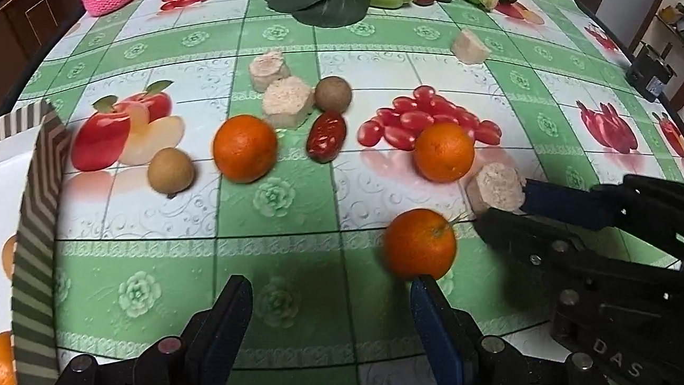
(1) What's your best estimate of how long the red date at (327, 135) is, in cm? Roughly is fine.
Solution: about 3 cm
(2) Determine whether the bright orange at (245, 145) is wider than 2 cm.
Solution: yes
(3) How far off is the red date at (327, 135) from whoever took this picture, in cm? Roughly is fine.
Solution: about 16 cm
(4) Set the gripper width for the red date at (327, 135): how wide is it, in cm? Roughly is fine.
Solution: about 2 cm
(5) Could you estimate how far the bright orange at (245, 145) is from the camera, in cm? Roughly is fine.
Solution: about 14 cm
(6) From this vantage point, how far off is the brown round fruit at (169, 168), in cm? Roughly is fine.
Solution: about 14 cm
